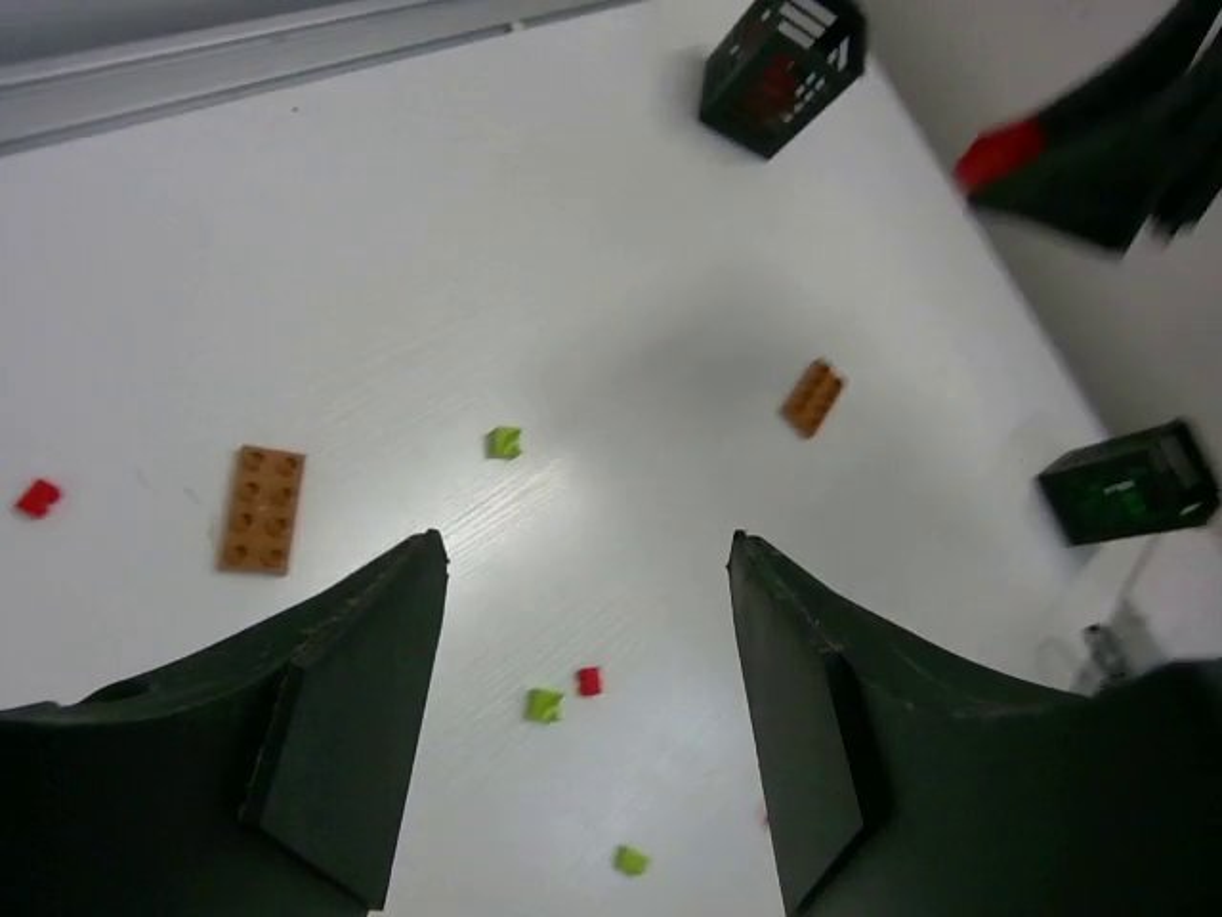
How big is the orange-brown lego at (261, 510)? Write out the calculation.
Real size ≈ 6.3 cm
Edges: (252, 570), (271, 450)
Size in the image = √((271 − 252)² + (570 − 450)²) = 121 px
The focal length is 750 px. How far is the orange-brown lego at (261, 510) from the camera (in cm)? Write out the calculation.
Distance from the camera = focal length × real size / size in the image = 750 × 6.3 / 121 = 39.0 cm
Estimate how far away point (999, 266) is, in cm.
77.3
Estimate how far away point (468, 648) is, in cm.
41.7
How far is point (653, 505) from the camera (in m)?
0.50
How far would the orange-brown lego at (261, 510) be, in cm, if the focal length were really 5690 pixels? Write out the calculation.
Distance from the camera = focal length × real size / size in the image = 5690 × 6.3 / 121 = 296.3 cm
